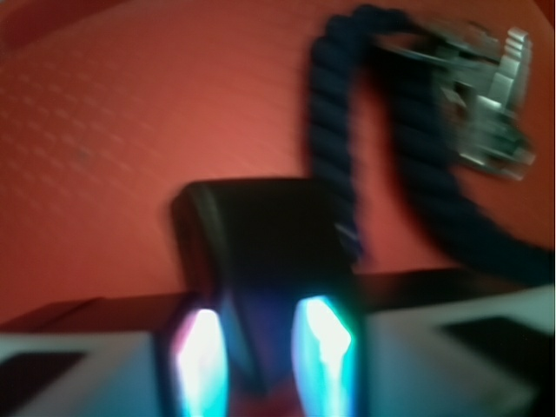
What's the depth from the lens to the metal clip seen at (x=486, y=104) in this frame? 10.1 cm
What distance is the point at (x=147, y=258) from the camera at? 9.4 cm
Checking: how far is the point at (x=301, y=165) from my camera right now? 10.2 cm
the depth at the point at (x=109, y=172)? 9.7 cm
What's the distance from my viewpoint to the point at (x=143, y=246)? 9.5 cm
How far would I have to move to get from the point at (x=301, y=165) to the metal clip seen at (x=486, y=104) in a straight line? 7.5 cm
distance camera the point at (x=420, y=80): 9.9 cm
